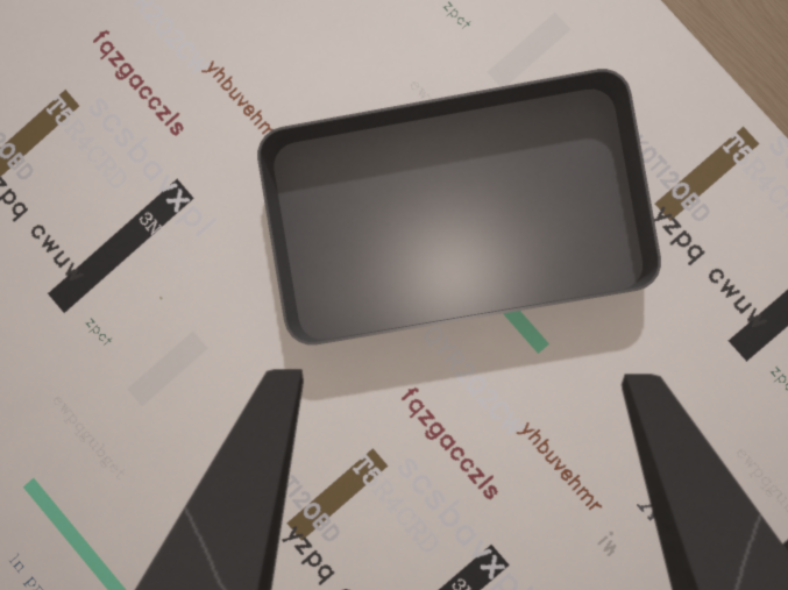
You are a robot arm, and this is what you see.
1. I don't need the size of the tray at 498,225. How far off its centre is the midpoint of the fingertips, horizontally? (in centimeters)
7
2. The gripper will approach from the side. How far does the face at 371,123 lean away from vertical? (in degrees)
2
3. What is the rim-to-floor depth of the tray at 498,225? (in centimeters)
3
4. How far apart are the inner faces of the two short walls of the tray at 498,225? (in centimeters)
23
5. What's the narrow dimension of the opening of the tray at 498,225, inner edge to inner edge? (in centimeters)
13
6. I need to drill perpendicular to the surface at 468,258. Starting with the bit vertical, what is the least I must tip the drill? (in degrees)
0
